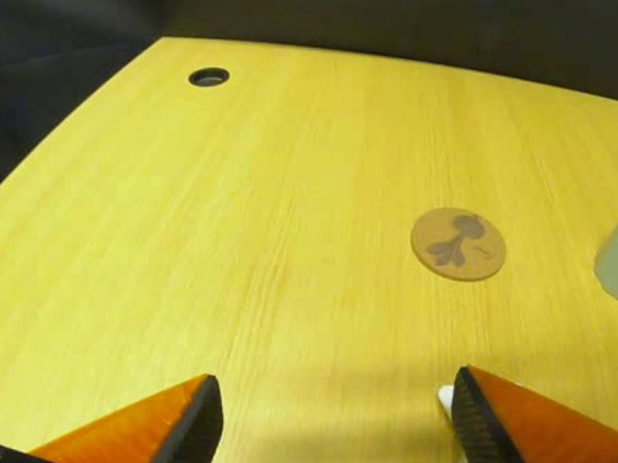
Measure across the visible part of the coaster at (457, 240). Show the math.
Real size ~ 8.1 cm
Opposite edges: (413, 229), (503, 259)
Size in the image = sqrt((503 - 413)**2 + (259 - 229)**2) = 95 px
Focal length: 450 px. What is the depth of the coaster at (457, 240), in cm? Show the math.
Depth = focal length * real size / size in the image = 450 * 8.1 / 95 = 38.4 cm
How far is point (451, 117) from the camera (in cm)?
52.5
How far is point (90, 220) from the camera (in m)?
0.34
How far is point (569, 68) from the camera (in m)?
0.61
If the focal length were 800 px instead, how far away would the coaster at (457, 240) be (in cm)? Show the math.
Depth = focal length * real size / size in the image = 800 * 8.1 / 95 = 68.2 cm
